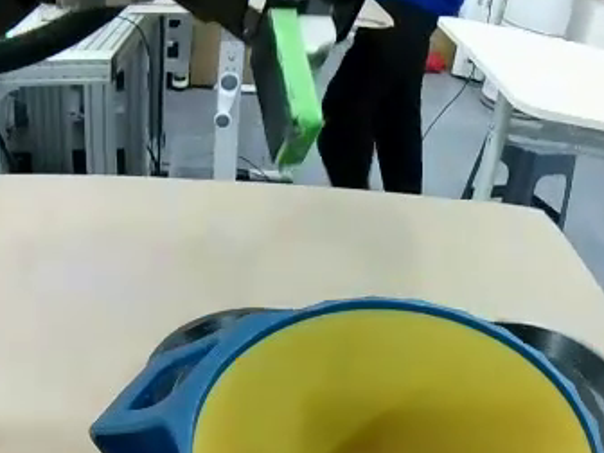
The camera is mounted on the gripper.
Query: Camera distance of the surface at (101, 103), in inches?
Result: 53.6 in
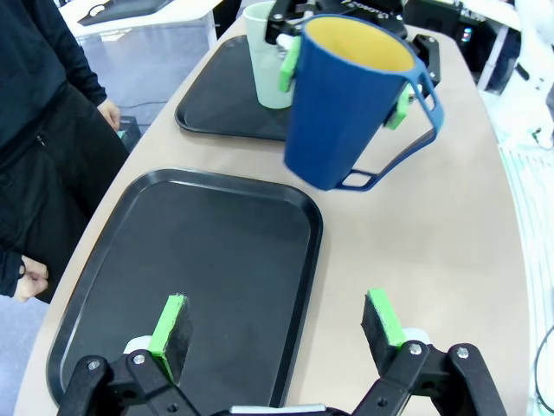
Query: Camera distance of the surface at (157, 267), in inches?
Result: 13.5 in
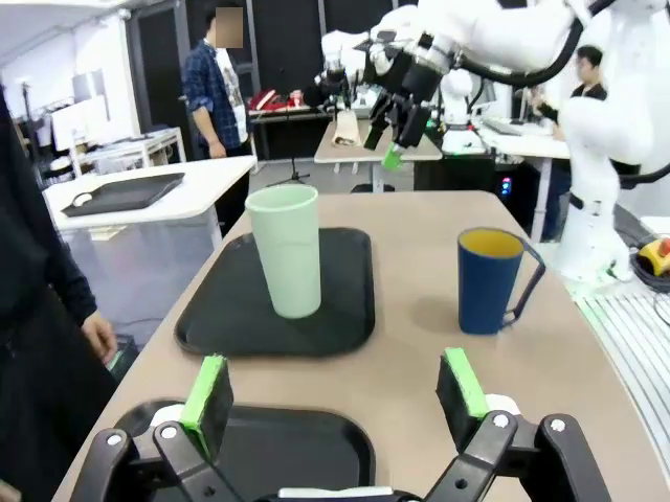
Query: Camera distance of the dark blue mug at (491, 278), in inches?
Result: 15.5 in
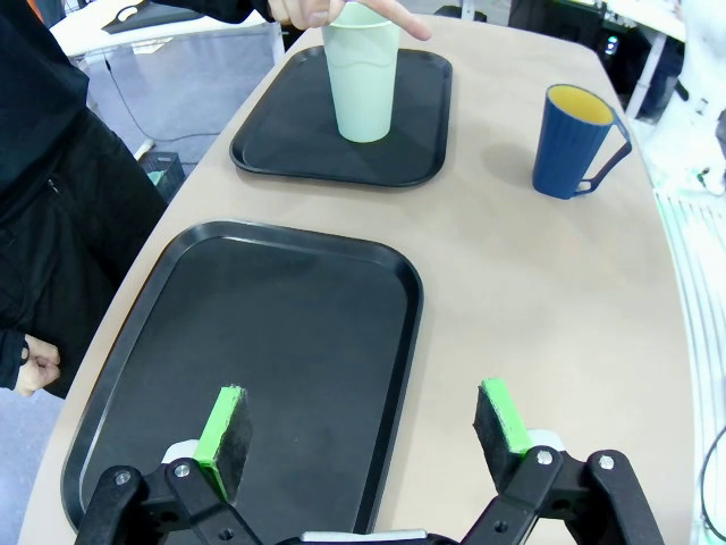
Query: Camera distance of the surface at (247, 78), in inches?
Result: 92.0 in
